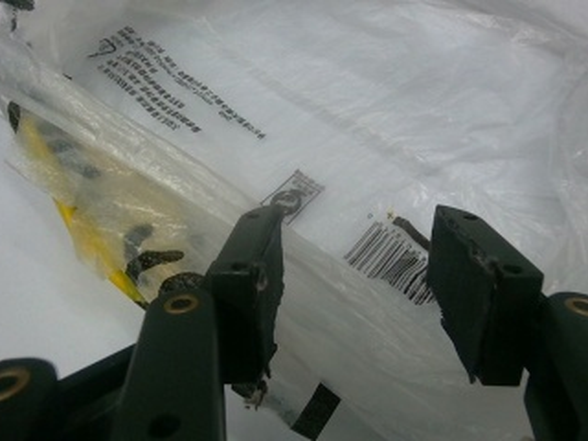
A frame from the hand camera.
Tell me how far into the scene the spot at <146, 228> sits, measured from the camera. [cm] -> Along the camera's viewing axis, the spot at <146, 228> is 12.9 cm out.
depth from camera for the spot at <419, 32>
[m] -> The estimated depth of the spot at <419, 32> from the camera is 0.220 m.
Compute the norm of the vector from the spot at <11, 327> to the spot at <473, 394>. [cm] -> The spot at <473, 394> lies at a distance from the spot at <11, 327> of about 14.8 cm.
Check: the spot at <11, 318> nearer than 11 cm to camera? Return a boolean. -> false
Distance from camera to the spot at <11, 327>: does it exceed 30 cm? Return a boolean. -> false
